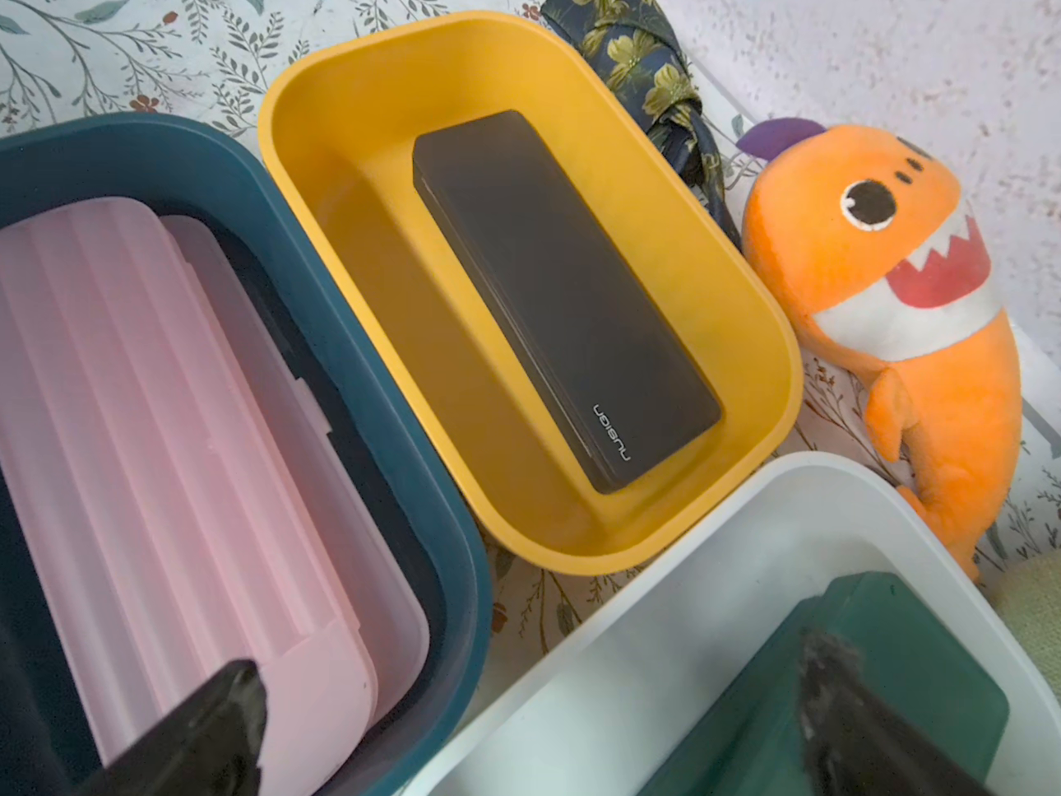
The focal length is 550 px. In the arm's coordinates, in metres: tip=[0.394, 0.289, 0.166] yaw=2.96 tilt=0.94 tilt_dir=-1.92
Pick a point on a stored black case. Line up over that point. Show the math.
Stored black case: at (558, 296)
Going straight down, the gripper lands at: (475, 685)
Gap right in the image ~ 0.037 m
Gap up in the image ~ 0.158 m
Image right, in the arm's axes = (cos(yaw), sin(yaw)) = (cos(2.96), sin(2.96)) = (-0.984, 0.181)
Image up, in the arm's axes = (-sin(yaw), cos(yaw)) = (-0.181, -0.984)
Move = gap right * image right + gap up * image up = 0.037 * (-0.984, 0.181) + 0.158 * (-0.181, -0.984) = (-0.065, -0.149) m
Target = tip + move = (0.394, 0.289) + (-0.065, -0.149) = (0.329, 0.140) m
Distance to move = sqrt((-0.065)**2 + (-0.149)**2) = 0.163 m
Lined up already (within 0.02 m)? 0.163 >= 0.02, so no
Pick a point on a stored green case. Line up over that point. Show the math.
Stored green case: at (946, 665)
Going straight down, the gripper lands at: (475, 685)
Gap right in the image ~ 0.188 m
Gap up in the image ~ 0.007 m
Image right, in the arm's axes = (cos(yaw), sin(yaw)) = (cos(2.96), sin(2.96)) = (-0.984, 0.181)
Image up, in the arm's axes = (-sin(yaw), cos(yaw)) = (-0.181, -0.984)
Move = gap right * image right + gap up * image up = 0.188 * (-0.984, 0.181) + 0.007 * (-0.181, -0.984) = (-0.186, 0.027) m
Target = tip + move = (0.394, 0.289) + (-0.186, 0.027) = (0.208, 0.316) m
Distance to move = sqrt((-0.186)**2 + 0.027**2) = 0.188 m
Lined up already (within 0.02 m)? 0.188 >= 0.02, so no
